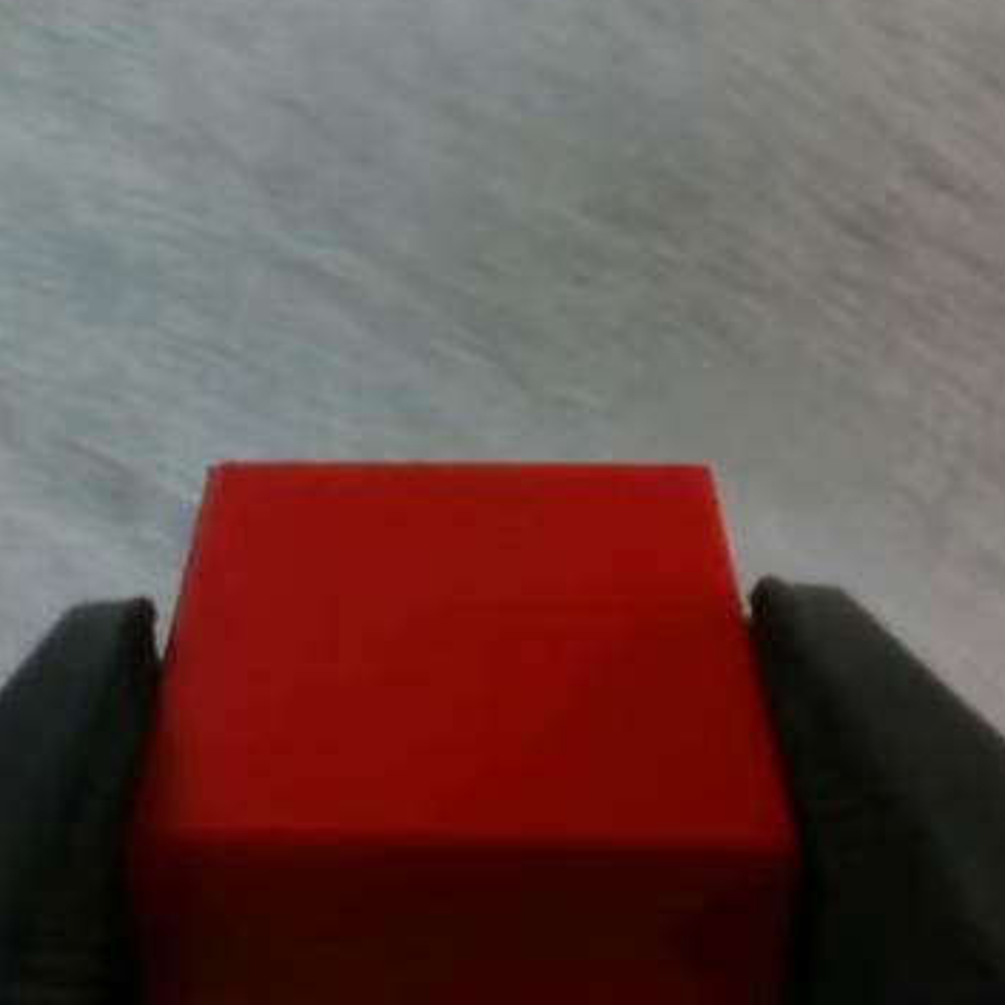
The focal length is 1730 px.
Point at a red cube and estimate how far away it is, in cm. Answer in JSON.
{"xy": [462, 764], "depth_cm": 10.7}
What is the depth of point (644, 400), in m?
0.318
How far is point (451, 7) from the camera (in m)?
0.317
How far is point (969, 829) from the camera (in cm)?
8.5
